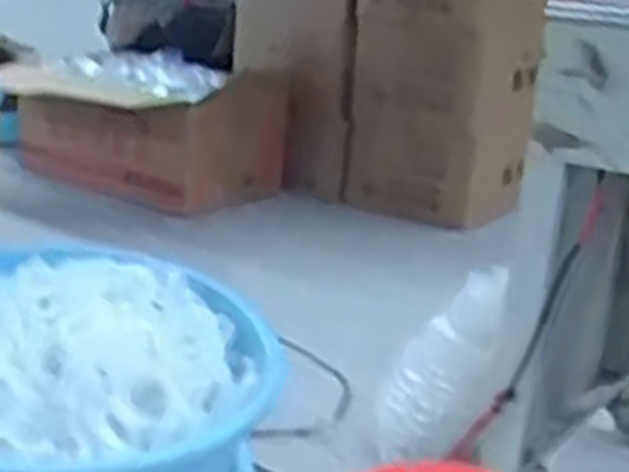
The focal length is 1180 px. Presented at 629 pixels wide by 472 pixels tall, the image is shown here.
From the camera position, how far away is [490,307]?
1755 mm

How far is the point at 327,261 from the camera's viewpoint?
9.260 ft

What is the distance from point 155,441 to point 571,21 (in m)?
0.84

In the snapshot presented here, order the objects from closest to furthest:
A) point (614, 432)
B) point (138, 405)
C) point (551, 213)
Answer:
point (138, 405) → point (551, 213) → point (614, 432)

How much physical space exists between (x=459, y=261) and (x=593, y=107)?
1265 mm

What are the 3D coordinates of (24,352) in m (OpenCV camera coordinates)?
(-0.230, 0.093, 0.919)

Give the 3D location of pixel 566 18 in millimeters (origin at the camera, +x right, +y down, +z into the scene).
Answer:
(305, -265, 1471)

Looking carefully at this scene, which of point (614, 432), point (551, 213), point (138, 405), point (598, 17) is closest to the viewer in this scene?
point (138, 405)

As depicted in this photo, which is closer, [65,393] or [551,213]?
[65,393]

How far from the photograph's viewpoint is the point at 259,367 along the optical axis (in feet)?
3.09

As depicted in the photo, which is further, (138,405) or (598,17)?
(598,17)

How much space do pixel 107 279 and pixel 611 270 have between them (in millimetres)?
941

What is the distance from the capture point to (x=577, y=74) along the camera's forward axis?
1474 mm

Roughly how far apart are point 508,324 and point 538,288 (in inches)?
2.83

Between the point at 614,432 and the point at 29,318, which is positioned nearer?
the point at 29,318

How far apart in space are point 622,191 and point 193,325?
73.7 cm

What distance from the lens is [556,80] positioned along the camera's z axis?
1.51 meters

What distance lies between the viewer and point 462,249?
276.9cm

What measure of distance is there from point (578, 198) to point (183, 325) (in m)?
0.75

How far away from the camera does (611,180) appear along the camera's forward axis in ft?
4.97

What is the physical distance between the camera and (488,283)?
1780 mm

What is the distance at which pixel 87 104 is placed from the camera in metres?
2.92

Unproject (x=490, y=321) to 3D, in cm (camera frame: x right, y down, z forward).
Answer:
(25.5, 12.5, 175.7)
